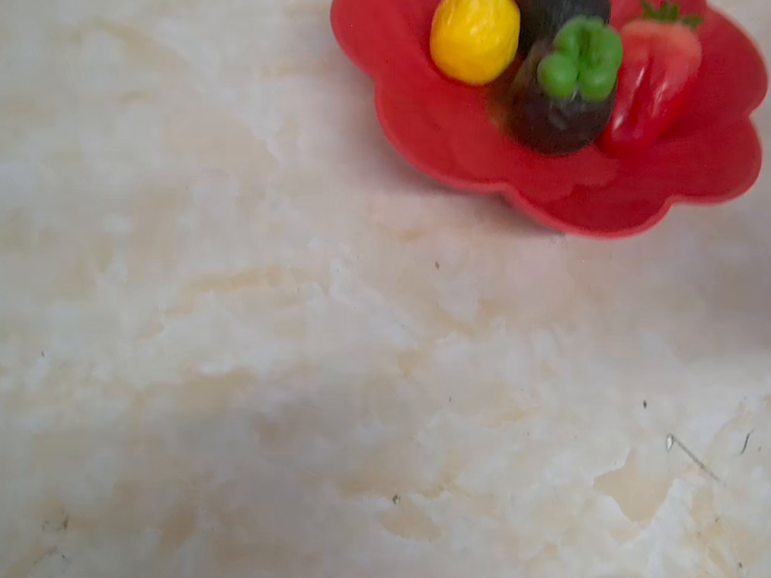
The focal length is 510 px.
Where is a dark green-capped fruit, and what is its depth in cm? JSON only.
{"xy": [561, 103], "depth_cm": 28.0}
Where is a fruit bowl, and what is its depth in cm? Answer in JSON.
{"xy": [602, 196], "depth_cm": 30.2}
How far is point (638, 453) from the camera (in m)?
0.257
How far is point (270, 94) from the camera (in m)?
0.311
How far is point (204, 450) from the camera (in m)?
0.230
